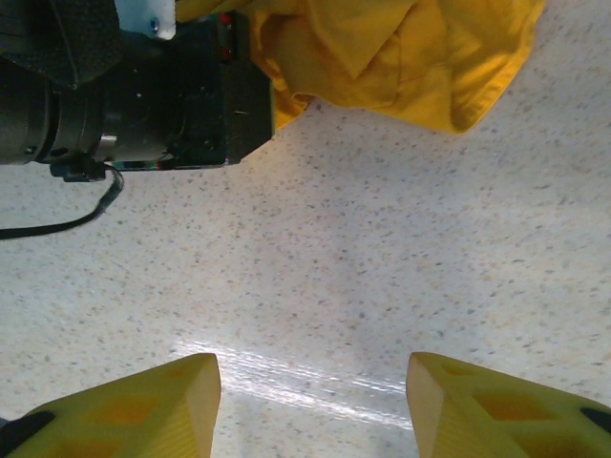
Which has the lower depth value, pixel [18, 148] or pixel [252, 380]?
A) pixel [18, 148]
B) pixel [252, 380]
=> A
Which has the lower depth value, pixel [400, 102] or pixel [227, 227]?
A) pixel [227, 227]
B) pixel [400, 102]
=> B
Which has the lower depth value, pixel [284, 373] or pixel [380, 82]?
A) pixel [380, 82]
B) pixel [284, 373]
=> A
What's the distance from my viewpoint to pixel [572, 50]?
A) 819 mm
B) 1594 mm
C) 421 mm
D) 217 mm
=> D
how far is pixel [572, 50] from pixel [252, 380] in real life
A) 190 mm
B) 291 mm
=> B
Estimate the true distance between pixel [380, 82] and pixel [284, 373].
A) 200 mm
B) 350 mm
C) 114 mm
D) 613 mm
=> A
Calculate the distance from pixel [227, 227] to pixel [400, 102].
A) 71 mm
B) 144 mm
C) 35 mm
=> B
